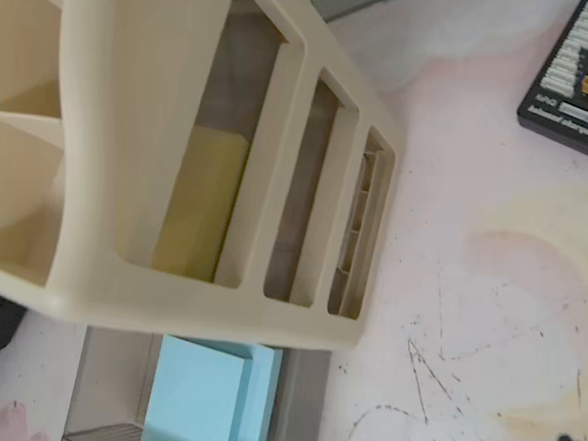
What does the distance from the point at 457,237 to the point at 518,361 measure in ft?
0.273

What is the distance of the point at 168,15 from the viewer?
0.180m

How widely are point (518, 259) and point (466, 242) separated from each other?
3.5 centimetres

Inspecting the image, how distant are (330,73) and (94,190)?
0.153m

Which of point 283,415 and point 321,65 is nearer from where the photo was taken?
point 321,65

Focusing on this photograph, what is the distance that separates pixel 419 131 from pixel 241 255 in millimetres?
213

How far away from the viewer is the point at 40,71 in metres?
0.206

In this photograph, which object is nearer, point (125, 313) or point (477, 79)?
point (125, 313)

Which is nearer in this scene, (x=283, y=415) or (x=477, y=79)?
(x=283, y=415)

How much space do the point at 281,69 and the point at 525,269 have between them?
0.204 meters

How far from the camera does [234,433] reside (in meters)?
0.359

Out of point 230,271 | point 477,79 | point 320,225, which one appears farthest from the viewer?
point 477,79

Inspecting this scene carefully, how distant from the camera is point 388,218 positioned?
0.389 metres

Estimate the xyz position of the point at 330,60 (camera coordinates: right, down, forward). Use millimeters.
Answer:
(19, -80, 270)

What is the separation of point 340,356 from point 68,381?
0.277m

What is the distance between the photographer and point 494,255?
0.347 meters

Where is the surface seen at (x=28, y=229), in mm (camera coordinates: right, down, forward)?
(-103, 3, 206)

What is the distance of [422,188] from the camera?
15.03 inches

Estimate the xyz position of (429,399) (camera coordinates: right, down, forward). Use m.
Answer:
(0.090, 0.108, 0.347)

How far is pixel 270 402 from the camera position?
361mm

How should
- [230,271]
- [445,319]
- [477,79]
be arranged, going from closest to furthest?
[230,271] → [445,319] → [477,79]

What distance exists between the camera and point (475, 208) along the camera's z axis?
36.0cm

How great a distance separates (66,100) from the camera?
150 millimetres
